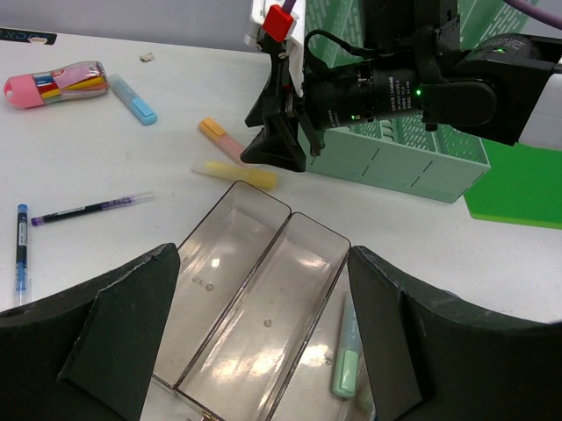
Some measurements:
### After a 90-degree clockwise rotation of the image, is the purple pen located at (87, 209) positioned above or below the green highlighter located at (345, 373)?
above

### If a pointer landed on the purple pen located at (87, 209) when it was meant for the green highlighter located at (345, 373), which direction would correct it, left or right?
right

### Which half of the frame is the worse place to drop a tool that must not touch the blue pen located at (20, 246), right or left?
left

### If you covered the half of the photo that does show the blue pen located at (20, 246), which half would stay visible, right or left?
right

